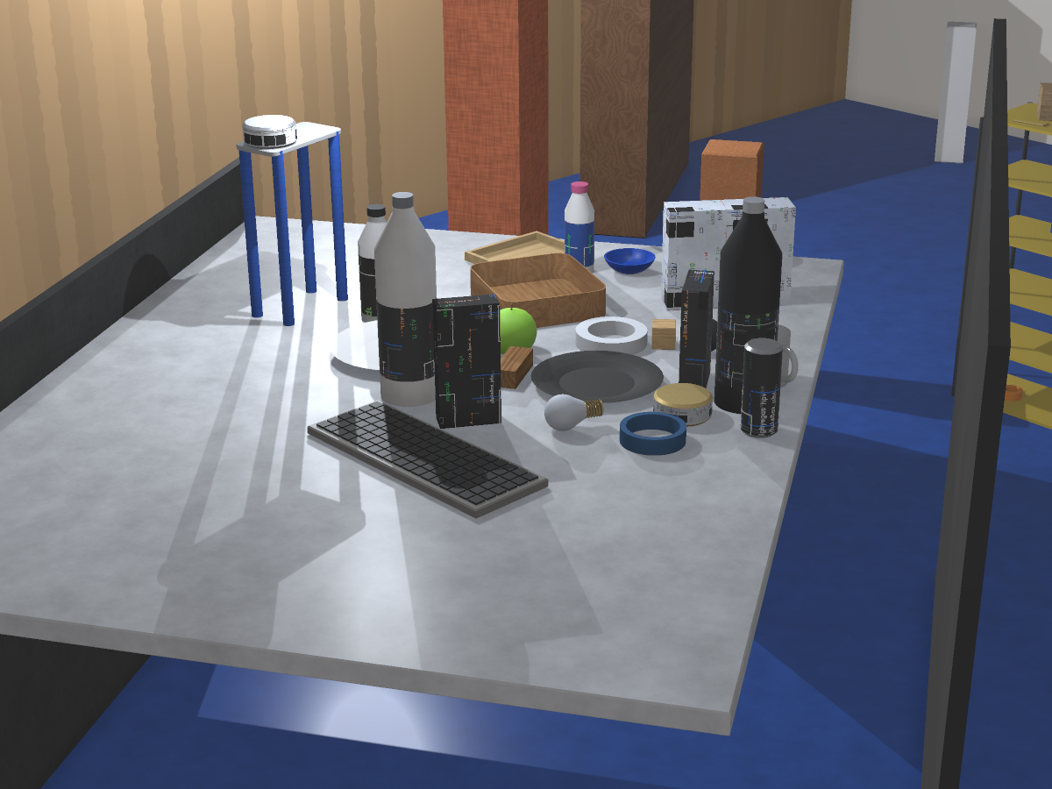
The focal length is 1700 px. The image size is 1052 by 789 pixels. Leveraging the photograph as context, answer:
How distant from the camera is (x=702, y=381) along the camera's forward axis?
253.0 cm

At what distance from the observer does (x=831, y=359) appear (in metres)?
4.319

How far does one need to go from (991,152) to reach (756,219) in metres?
0.359

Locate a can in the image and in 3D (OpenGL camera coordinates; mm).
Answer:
(685, 402), at (227, -12, -2433)

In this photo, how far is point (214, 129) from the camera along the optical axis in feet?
15.677

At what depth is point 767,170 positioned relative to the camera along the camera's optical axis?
19.176 feet

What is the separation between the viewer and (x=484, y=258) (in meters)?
3.060

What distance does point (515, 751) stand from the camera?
9.228 feet

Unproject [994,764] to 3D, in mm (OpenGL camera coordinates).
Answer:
(762, -601, -2773)

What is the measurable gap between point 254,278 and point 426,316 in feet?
1.545

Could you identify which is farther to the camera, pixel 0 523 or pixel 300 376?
pixel 300 376

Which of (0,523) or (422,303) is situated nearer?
(0,523)

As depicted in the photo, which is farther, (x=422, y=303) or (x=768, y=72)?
(x=768, y=72)

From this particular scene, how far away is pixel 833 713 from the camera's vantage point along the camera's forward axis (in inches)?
114.44

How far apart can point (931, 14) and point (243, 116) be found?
111.10 inches

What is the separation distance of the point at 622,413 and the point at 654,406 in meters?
0.051

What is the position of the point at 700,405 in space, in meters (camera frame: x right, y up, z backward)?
(0.248, -0.016, -2.431)

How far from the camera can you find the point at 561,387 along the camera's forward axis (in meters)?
2.560
